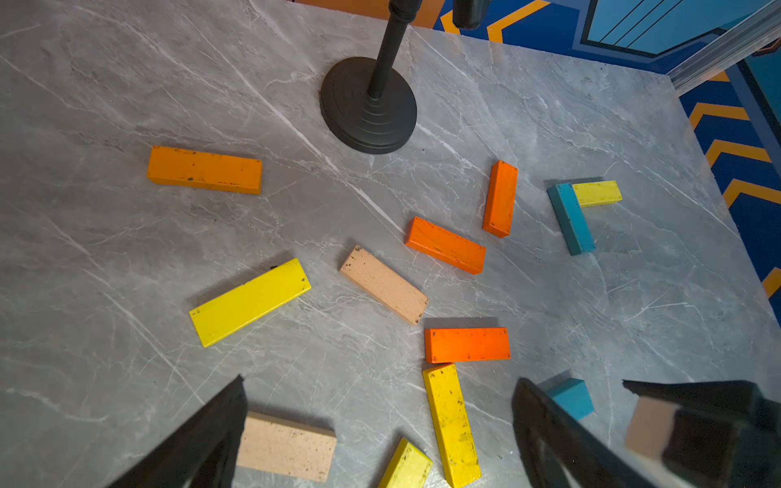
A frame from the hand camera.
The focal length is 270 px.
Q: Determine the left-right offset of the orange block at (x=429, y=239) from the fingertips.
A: 5.0 centimeters to the right
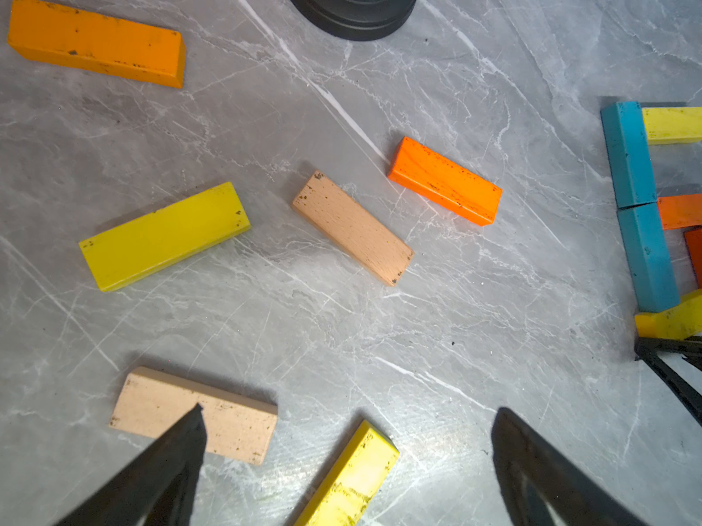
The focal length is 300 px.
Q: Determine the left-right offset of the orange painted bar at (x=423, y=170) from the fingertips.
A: 5.3 centimeters to the right
